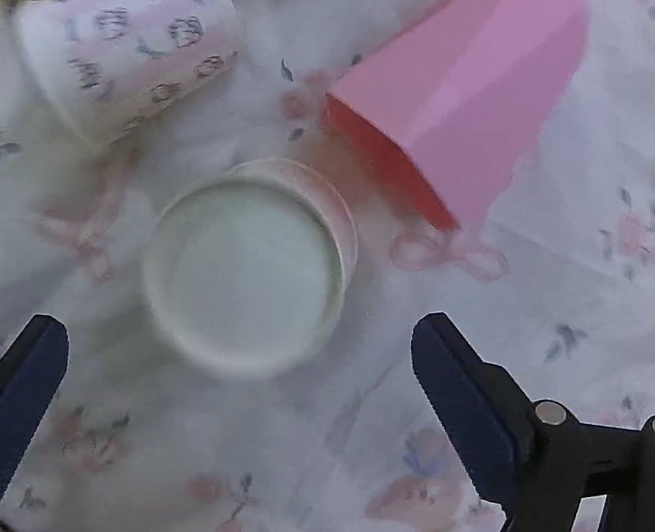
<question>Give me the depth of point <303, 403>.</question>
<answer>0.200 meters</answer>
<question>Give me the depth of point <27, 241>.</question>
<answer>0.188 meters</answer>
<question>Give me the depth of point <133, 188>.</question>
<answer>0.188 meters</answer>
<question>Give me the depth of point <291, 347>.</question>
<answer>0.119 meters</answer>
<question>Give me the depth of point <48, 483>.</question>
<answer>0.205 meters</answer>
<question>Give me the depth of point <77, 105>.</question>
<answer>0.128 meters</answer>
